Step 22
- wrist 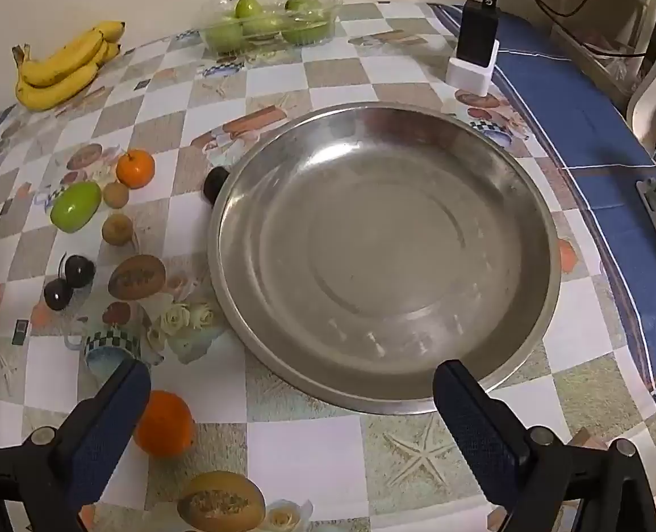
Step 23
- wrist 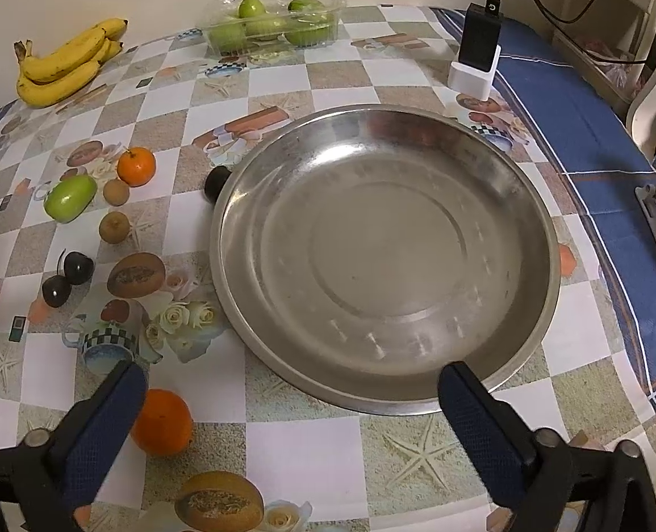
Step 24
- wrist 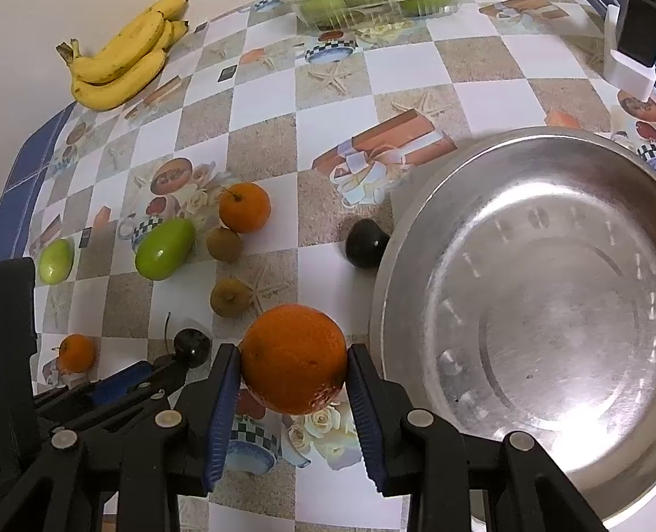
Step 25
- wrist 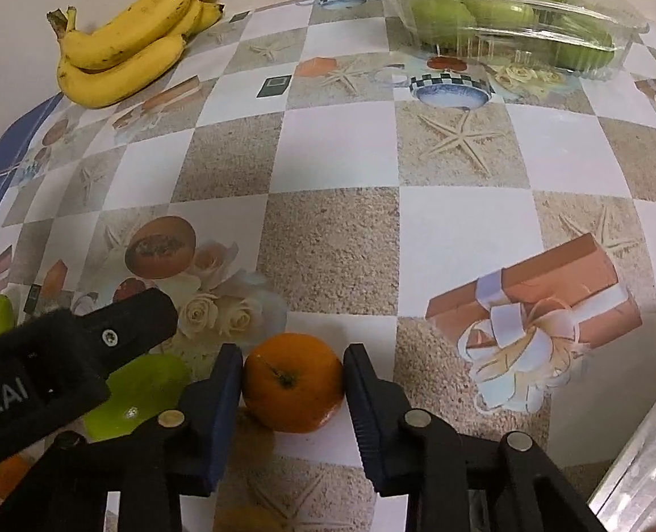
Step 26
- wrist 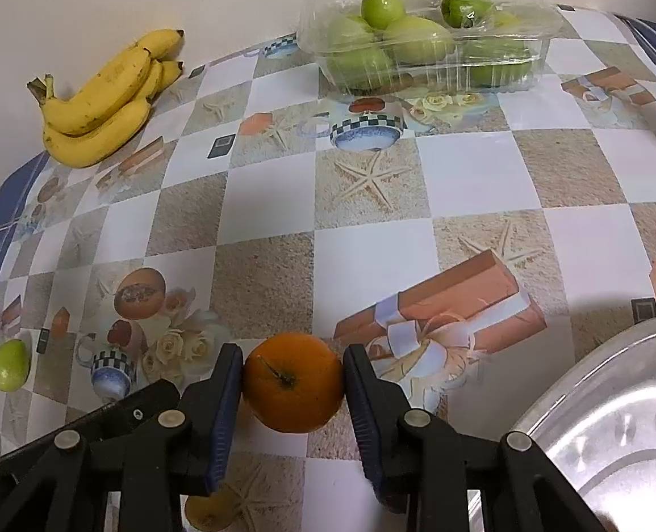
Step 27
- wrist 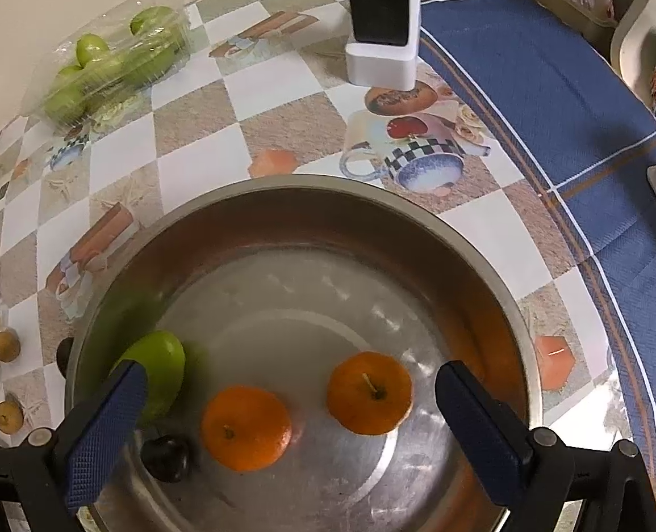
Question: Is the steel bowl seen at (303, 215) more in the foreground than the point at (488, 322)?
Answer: no

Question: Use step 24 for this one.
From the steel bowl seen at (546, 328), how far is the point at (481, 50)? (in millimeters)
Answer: 233 mm

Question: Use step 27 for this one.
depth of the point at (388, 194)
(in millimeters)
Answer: 159 mm

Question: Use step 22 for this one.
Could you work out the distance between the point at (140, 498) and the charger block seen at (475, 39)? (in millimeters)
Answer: 478 mm

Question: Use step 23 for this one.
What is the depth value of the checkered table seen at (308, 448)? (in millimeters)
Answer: 179 mm

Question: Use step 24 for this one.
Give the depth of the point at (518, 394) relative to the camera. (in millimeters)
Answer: 168 mm

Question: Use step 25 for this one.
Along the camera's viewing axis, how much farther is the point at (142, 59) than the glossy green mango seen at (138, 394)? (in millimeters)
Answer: 132 mm

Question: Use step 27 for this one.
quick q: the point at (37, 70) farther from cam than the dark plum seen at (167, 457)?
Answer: yes

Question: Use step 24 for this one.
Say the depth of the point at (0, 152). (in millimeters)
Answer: 547 mm

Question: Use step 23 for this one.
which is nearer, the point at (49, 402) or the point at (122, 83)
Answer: the point at (49, 402)

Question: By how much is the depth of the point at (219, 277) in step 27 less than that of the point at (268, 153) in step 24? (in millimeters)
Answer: 84 mm

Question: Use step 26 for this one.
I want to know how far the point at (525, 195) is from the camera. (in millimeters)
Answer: 174 mm

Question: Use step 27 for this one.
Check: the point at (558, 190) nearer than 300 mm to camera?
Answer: yes

